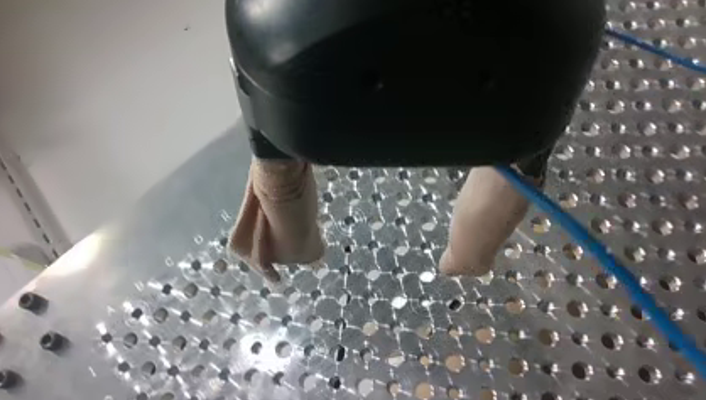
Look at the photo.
| farther one between the spot at (499, 269) and the spot at (205, 34) | The spot at (205, 34). |
| the spot at (527, 301) z-depth | 24.6cm. |
| nearer of the spot at (639, 112) and the spot at (61, 196) | The spot at (639, 112). |
| depth reading for the spot at (588, 287) | 24.5cm. |
